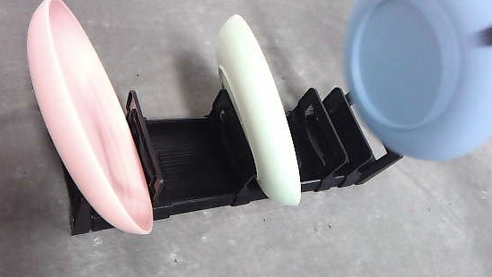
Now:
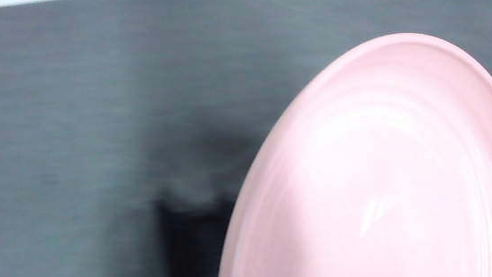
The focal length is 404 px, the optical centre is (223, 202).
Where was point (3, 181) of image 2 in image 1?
out of view
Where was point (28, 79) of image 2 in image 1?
out of view
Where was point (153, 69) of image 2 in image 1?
out of view
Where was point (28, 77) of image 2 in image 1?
out of view
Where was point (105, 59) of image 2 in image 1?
out of view
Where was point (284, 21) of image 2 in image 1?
out of view
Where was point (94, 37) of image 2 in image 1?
out of view
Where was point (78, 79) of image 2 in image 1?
out of view
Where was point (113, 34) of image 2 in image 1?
out of view
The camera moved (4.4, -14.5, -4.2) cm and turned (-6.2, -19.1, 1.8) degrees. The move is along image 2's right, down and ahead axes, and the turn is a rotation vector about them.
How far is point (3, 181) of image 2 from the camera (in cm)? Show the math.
In image 1: out of view, so can't triangulate
Estimated depth: about 50.0 cm
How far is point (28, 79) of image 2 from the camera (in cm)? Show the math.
In image 1: out of view, so can't triangulate
Estimated depth: about 55.0 cm
